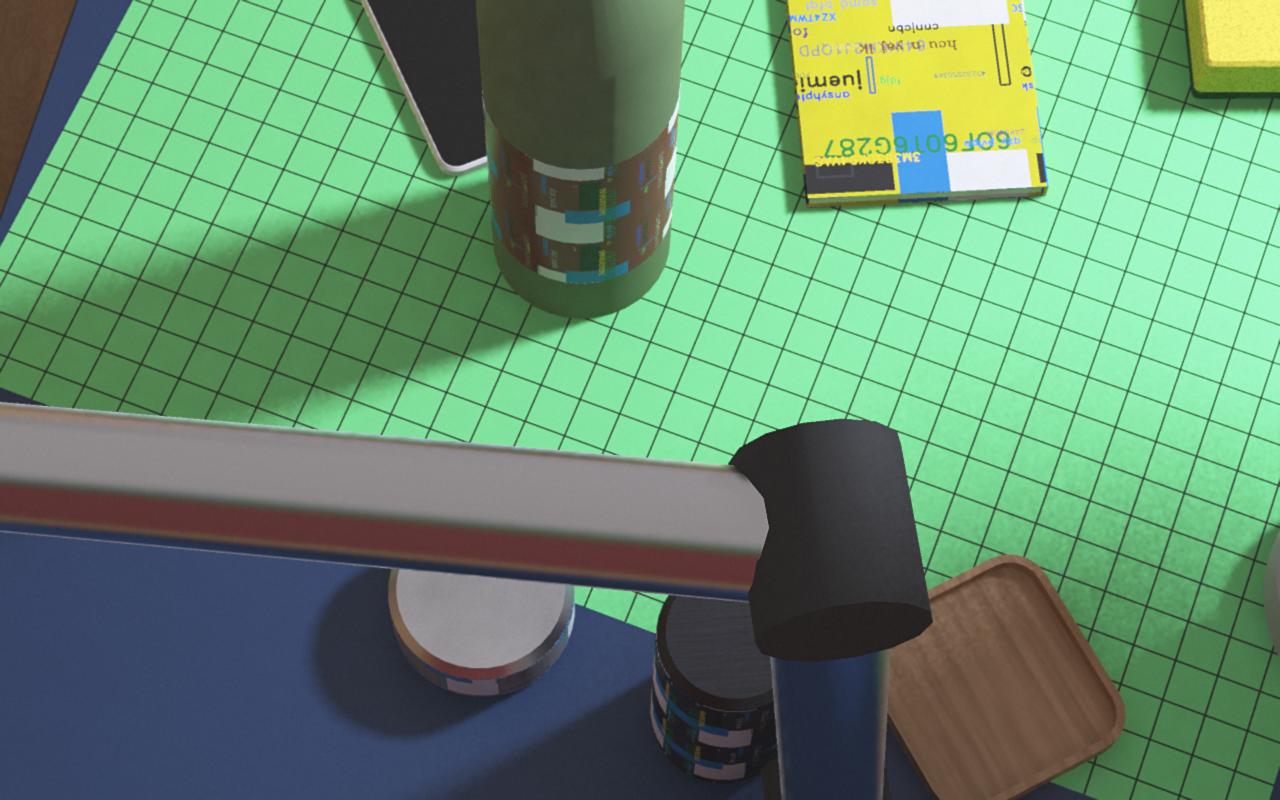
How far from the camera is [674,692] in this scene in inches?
45.71

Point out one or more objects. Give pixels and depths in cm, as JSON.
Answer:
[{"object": "can", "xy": [712, 690], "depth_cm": 114.5}]

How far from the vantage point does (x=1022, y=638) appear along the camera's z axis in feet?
4.21

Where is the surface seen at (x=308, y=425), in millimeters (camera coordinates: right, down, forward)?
(-159, 12, 1321)

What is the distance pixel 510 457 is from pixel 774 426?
507 mm

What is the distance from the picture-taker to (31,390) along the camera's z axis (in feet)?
4.35

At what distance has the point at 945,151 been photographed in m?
1.37

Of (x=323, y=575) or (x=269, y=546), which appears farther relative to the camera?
(x=323, y=575)

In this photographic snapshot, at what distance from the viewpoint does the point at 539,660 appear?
4.088 feet

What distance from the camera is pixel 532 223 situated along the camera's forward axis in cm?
126.4

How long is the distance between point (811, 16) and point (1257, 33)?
0.731 ft

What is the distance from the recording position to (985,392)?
1.33 meters

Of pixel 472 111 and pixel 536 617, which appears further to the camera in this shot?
pixel 472 111

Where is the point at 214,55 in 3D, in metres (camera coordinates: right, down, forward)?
(-0.216, -0.175, 1.400)

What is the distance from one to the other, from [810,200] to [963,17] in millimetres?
130

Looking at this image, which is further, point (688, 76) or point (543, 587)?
point (688, 76)

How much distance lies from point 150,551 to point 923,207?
0.41m

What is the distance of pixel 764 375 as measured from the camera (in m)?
1.33
